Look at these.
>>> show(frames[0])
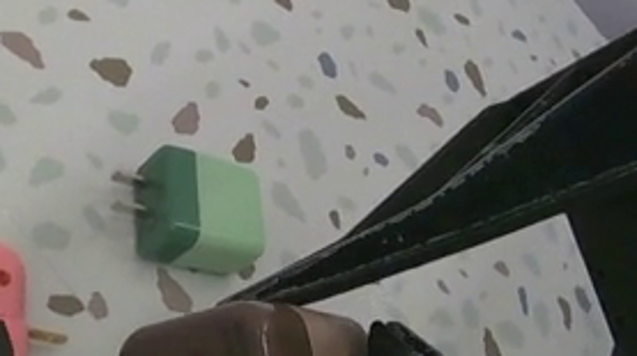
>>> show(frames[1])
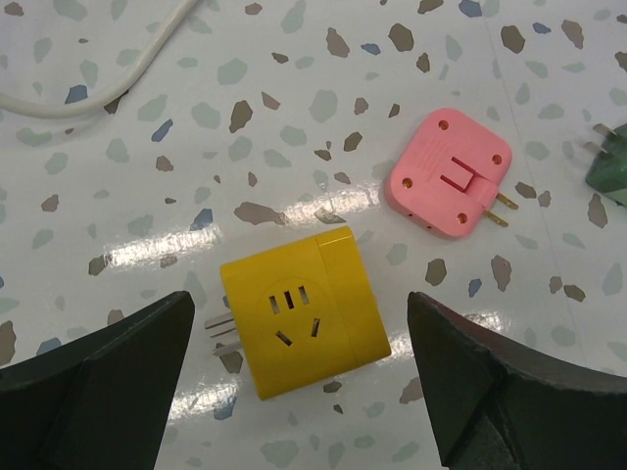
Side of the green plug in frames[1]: right.
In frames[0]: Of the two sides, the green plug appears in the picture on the left.
